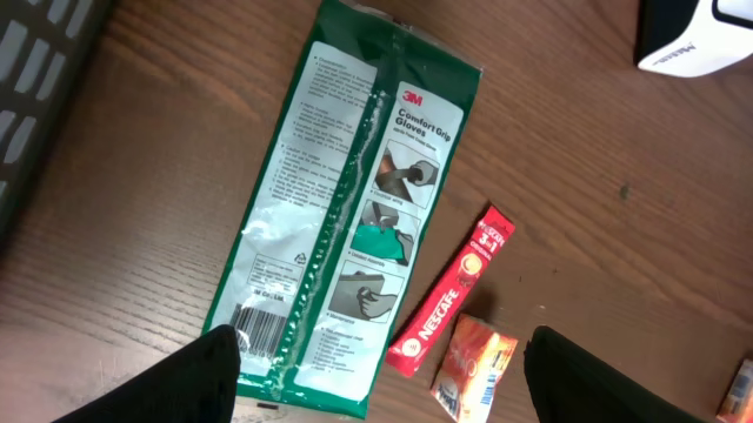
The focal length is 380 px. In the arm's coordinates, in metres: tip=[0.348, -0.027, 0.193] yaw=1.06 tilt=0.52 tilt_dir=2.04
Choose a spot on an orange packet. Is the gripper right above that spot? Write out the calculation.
Orange packet: pixel (479, 351)
Going straight down, the gripper lands at: (297, 250)
Error right in the picture: about 0.131 m
Error up in the picture: about -0.076 m
Picture right, in the arm's axes = (cos(yaw), sin(yaw)) = (cos(1.06), sin(1.06)) = (0.489, 0.872)
Picture up, in the arm's axes = (-sin(yaw), cos(yaw)) = (-0.872, 0.489)
Move = error right * picture right + error up * picture up = 0.131 * (0.489, 0.872) + (-0.076) * (-0.872, 0.489) = (0.130, 0.077) m
New position = tip + move = (0.348, -0.027) + (0.130, 0.077) = (0.478, 0.050) m
Length of the move = sqrt(0.130^2 + 0.077^2) = 0.151 m
Lined up (within 0.02 m)? 0.151 >= 0.02, so no
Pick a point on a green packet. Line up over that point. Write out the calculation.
Green packet: pixel (378, 105)
Going straight down, the gripper lands at: (297, 250)
Error right in the picture: about 0.058 m
Error up in the picture: about 0.108 m
Picture right, in the arm's axes = (cos(yaw), sin(yaw)) = (cos(1.06), sin(1.06)) = (0.489, 0.872)
Picture up, in the arm's axes = (-sin(yaw), cos(yaw)) = (-0.872, 0.489)
Move = error right * picture right + error up * picture up = 0.058 * (0.489, 0.872) + 0.108 * (-0.872, 0.489) = (-0.066, 0.103) m
New position = tip + move = (0.348, -0.027) + (-0.066, 0.103) = (0.282, 0.076) m
Length of the move = sqrt((-0.066)^2 + 0.103^2) = 0.122 m
Lined up to begin with (within 0.02 m)? 0.122 >= 0.02, so no
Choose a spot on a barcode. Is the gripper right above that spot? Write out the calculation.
Barcode: pixel (260, 324)
Going straight down, the gripper lands at: (297, 250)
Error right in the picture: about -0.026 m
Error up in the picture: about -0.052 m
Picture right, in the arm's axes = (cos(yaw), sin(yaw)) = (cos(1.06), sin(1.06)) = (0.489, 0.872)
Picture up, in the arm's axes = (-sin(yaw), cos(yaw)) = (-0.872, 0.489)
Move = error right * picture right + error up * picture up = -0.026 * (0.489, 0.872) + (-0.052) * (-0.872, 0.489) = (0.033, -0.048) m
New position = tip + move = (0.348, -0.027) + (0.033, -0.048) = (0.381, -0.075) m
Length of the move = sqrt(0.033^2 + (-0.048)^2) = 0.058 m
Lined up (within 0.02 m)? 0.058 >= 0.02, so no
